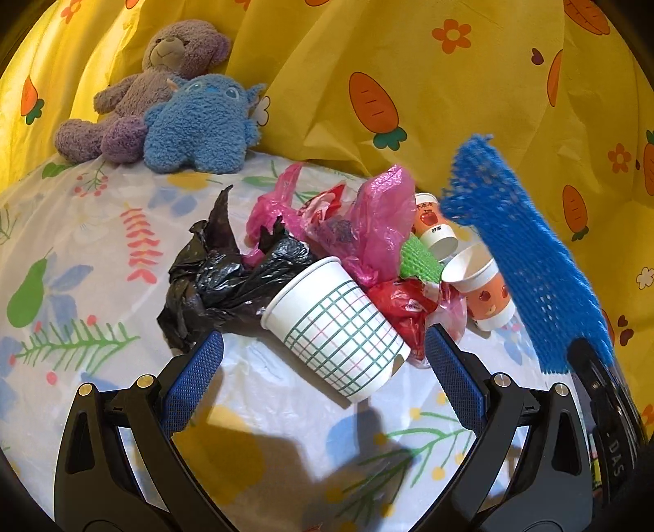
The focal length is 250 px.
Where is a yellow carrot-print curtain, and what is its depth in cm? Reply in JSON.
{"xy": [408, 61], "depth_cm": 32.5}
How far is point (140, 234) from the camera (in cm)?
20.1
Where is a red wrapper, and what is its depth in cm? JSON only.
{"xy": [404, 307], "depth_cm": 18.1}
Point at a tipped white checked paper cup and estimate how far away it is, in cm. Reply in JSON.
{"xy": [339, 327], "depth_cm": 13.1}
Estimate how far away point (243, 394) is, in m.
0.133
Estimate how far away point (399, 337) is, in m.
0.142
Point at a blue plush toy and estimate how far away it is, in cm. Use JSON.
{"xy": [200, 122], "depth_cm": 28.9}
